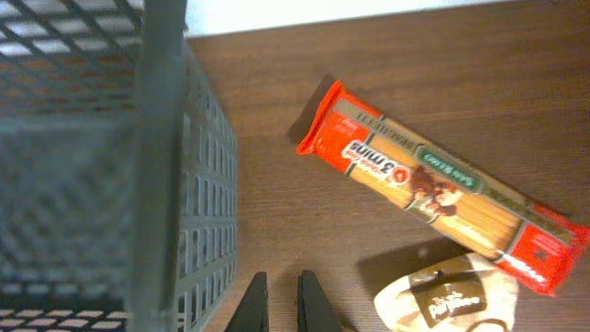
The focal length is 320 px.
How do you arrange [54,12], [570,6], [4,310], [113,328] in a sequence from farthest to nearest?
[570,6] > [4,310] > [113,328] > [54,12]

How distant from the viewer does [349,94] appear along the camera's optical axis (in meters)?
0.387

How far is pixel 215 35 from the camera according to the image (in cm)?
44.1

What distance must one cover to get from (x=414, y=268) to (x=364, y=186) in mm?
110

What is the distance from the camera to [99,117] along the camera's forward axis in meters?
0.401

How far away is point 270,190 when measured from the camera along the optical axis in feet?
1.313

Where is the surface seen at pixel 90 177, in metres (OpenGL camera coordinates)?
(-0.253, -0.014, -0.392)

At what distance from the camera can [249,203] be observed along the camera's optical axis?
40.0 cm

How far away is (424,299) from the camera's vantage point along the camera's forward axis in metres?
0.337

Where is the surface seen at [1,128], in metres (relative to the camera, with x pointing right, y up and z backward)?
(-0.384, 0.049, -0.410)

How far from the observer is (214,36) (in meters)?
0.441

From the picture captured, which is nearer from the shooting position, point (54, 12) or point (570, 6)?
point (54, 12)

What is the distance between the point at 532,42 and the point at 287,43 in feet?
0.999

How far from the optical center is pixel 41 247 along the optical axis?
384 millimetres

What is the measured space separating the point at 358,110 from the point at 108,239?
33.3 centimetres

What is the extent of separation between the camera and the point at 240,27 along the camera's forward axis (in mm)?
432

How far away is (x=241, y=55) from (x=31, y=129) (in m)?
0.290

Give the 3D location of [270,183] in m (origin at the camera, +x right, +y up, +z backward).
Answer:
(-0.031, -0.022, -0.402)

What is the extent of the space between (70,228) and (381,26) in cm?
46.7

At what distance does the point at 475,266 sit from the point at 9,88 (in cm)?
54.8

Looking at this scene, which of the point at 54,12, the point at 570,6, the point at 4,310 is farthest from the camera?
the point at 570,6

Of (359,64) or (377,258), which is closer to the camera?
(377,258)

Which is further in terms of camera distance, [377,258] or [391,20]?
[391,20]
